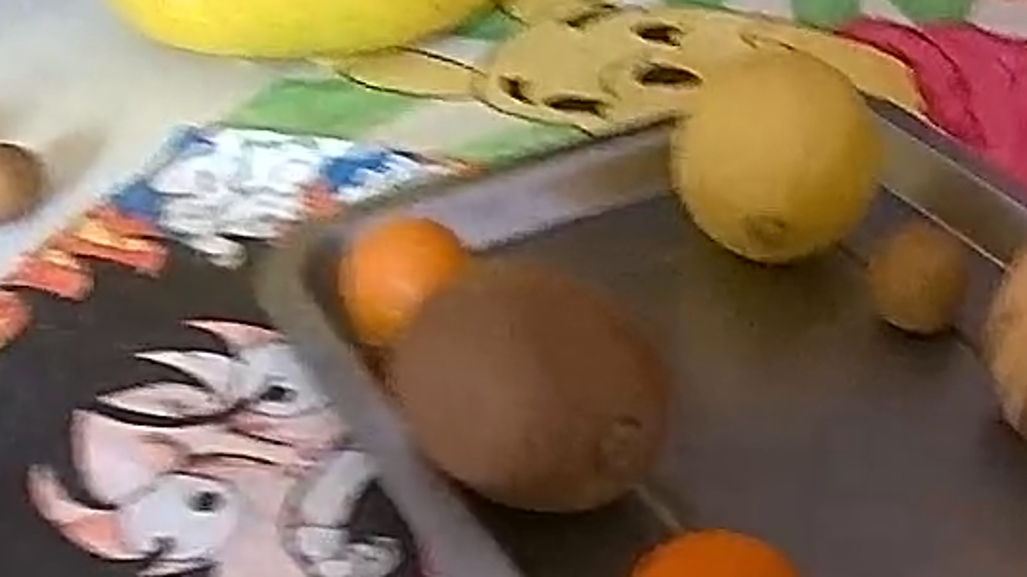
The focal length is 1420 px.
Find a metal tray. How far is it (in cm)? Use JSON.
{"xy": [897, 476], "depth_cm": 32.3}
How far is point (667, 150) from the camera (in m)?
0.432
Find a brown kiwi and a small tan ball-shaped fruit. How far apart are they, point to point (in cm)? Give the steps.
Brown kiwi: pixel (533, 384), depth: about 27.9 cm
Small tan ball-shaped fruit: pixel (920, 275), depth: about 36.0 cm
Difference across the image: about 9.2 cm
Depth difference = 36.0 - 27.9 = 8.1 cm
Straight-line distance = sqrt(difference across the image^2 + depth difference^2) = sqrt(9.2^2 + 8.1^2) = 12.3 cm
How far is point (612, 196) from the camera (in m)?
0.421
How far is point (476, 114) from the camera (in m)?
0.484
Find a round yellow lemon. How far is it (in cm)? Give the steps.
Pixel: (776, 154)
Edges: (722, 247), (834, 67)
Span in pixels = sqrt((834 - 722)^2 + (247 - 67)^2) = 212 px
Real span: about 5.8 cm
Depth = focal length * real span / span in pixels = 1420 * 5.8 / 212 = 38.8 cm
